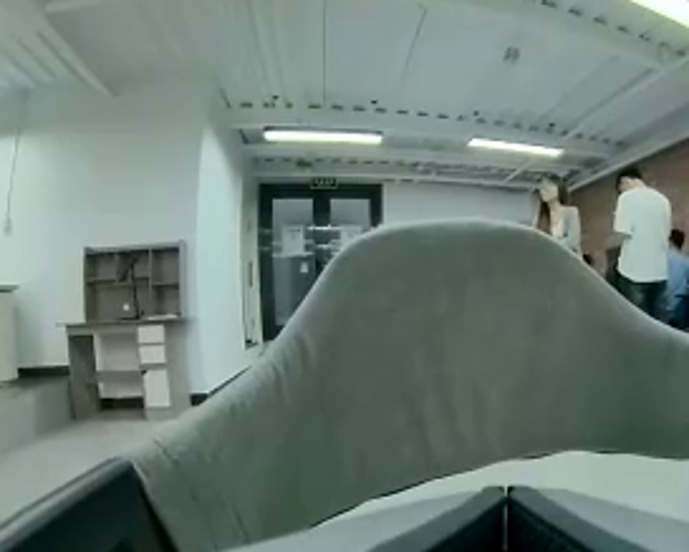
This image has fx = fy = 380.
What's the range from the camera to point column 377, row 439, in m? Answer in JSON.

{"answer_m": 0.332}

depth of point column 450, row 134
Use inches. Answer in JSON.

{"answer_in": 163.1}

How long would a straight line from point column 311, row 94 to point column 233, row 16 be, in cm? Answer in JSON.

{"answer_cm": 128.4}

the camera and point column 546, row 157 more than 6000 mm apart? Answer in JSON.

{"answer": false}

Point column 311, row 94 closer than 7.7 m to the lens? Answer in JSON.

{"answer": true}

